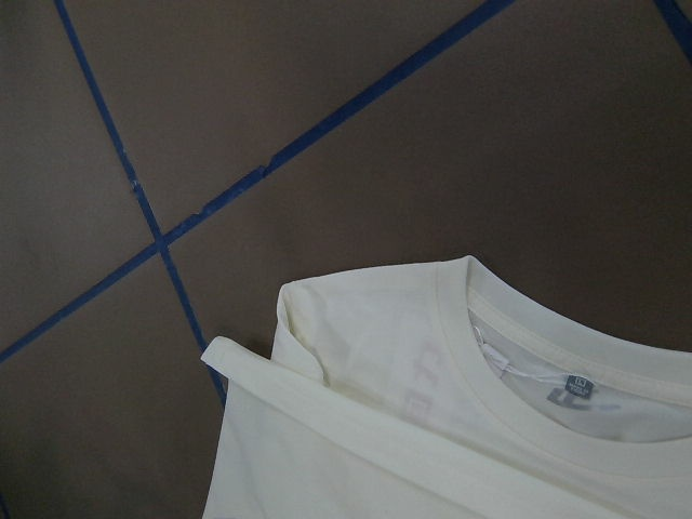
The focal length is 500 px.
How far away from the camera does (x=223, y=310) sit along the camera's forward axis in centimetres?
40.9

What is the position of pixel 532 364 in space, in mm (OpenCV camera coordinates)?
(113, 65, 305)

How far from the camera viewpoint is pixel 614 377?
0.29 meters

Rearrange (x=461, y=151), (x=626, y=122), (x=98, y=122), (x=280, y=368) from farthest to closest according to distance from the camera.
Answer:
(x=98, y=122) → (x=280, y=368) → (x=461, y=151) → (x=626, y=122)

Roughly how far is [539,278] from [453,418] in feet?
0.36

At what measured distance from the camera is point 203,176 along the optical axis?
40.7 cm

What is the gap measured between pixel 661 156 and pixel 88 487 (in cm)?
57.2

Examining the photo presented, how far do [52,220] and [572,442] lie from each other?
0.50 m

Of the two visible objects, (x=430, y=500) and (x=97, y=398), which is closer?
(x=430, y=500)

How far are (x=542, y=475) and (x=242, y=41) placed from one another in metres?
0.37

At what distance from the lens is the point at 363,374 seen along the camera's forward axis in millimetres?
358

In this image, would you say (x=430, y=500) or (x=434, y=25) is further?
(x=430, y=500)

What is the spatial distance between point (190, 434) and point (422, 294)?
0.820 feet

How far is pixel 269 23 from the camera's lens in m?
0.37

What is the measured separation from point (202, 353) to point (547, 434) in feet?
0.90

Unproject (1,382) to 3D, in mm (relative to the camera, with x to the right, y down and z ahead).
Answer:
(-390, 140, 562)

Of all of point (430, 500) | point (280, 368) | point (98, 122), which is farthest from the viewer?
point (98, 122)

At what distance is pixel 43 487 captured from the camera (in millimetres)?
542

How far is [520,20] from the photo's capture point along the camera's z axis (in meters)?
0.29

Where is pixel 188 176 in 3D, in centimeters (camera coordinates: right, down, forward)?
(-13.1, -6.7, 41.4)

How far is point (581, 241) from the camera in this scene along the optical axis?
0.948 ft

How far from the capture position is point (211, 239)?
0.41 meters

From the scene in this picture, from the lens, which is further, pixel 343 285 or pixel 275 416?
pixel 275 416
